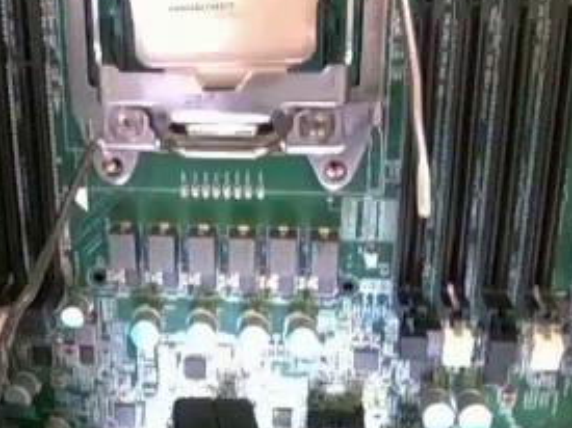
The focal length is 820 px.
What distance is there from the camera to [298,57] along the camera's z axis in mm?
193

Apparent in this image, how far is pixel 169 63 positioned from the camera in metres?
0.193

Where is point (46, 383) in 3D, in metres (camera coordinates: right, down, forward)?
(-0.071, 0.050, 0.236)

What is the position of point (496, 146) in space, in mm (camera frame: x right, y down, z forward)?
(49, -16, 205)

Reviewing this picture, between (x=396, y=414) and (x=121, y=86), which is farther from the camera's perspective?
(x=396, y=414)

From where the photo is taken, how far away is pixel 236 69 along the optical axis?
19.4 cm

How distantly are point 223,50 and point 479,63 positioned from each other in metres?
0.059

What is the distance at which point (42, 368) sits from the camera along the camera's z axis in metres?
0.234

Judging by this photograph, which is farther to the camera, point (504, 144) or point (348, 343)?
point (348, 343)

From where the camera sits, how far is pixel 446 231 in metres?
0.212

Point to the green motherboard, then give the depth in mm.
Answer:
(527, 375), 231 mm

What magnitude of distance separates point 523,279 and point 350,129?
0.058m

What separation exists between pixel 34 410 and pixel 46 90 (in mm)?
99

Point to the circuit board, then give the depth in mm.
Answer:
(236,258), 214 mm

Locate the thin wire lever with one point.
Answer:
[406,19]

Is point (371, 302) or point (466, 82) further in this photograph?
point (371, 302)

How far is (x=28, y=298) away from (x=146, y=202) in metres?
0.040

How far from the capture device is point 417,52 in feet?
0.634

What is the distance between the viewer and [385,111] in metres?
0.206

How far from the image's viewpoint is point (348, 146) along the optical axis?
0.208 meters
